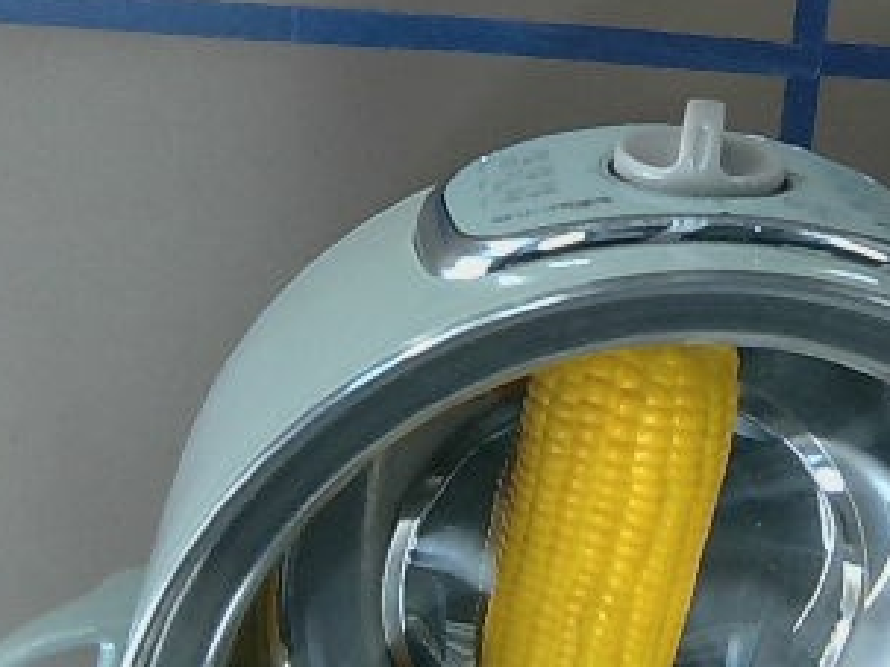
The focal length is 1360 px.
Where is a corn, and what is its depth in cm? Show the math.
Location: (609, 492)
Edges: (488, 611), (670, 658)
Span in the image = sqrt((670 - 488)**2 + (658 - 611)**2) = 188 px
Actual span ~ 4.6 cm
Depth = focal length * actual span / span in the image = 1360 * 4.6 / 188 = 33.3 cm
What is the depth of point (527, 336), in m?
0.261
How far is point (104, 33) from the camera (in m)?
0.361
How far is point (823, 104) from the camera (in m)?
0.391
